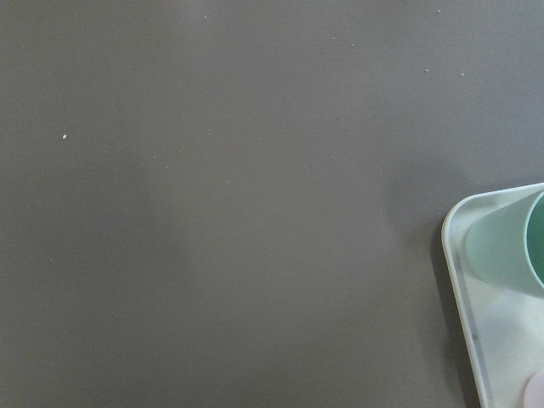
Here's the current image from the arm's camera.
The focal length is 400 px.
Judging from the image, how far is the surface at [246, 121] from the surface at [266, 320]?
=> ~15.6 centimeters
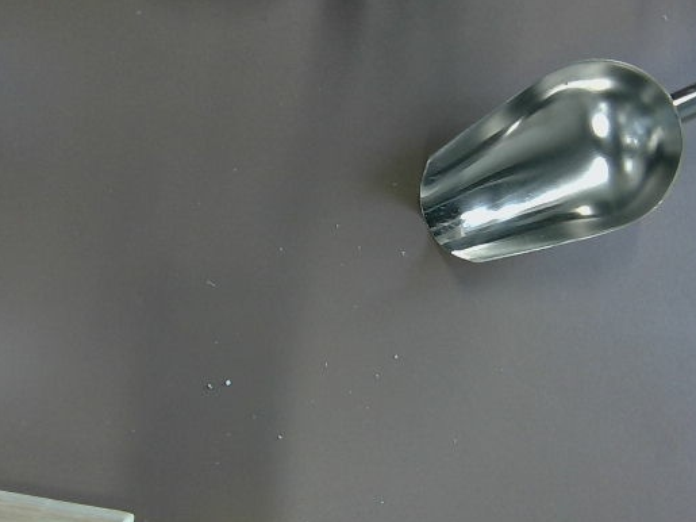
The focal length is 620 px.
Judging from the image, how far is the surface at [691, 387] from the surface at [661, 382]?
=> ~1.9 centimeters
